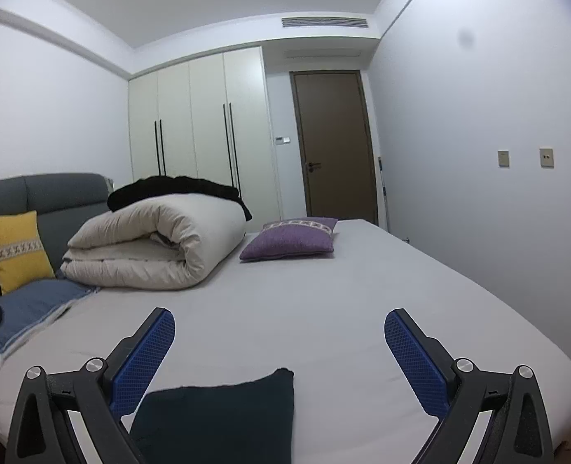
Operator: is the spot at (392, 454) behind the spot at (102, 245) depth-wise
(yes/no)
Robot: no
Operator: Determine whether the spot at (274, 251) is located at a distance greater than 60 centimeters from the camera. (yes/no)
Robot: yes
Operator: Compare the depth of the spot at (485, 171) and the spot at (425, 362). Which is farther?
Robot: the spot at (485, 171)
Operator: How far is the spot at (274, 251) located from the spot at (485, 171)?
Robot: about 128.0 centimeters
Operator: Am I right that the spot at (166, 335) is closer to the camera than the spot at (132, 388), or not? (yes/no)
Robot: no
Operator: Tell me how far it is between the spot at (132, 388) and the spot at (425, 362).
Robot: about 10.9 centimeters
